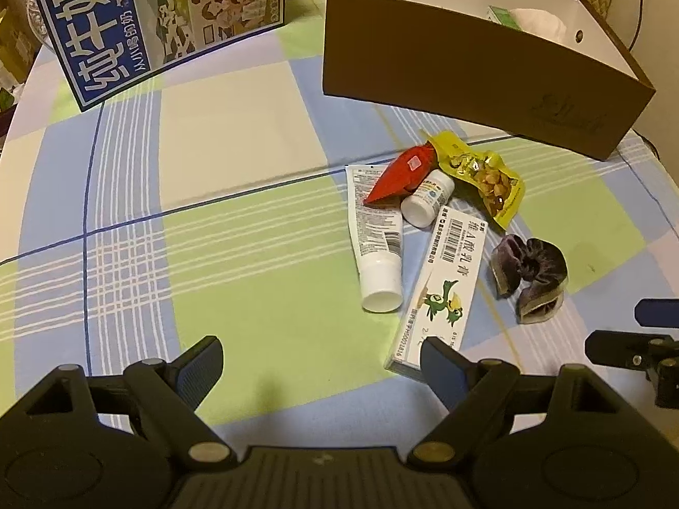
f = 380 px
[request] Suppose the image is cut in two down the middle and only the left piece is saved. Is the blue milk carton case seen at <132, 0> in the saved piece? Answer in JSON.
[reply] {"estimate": "yes"}
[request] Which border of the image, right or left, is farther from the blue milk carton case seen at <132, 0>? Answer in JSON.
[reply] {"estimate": "right"}
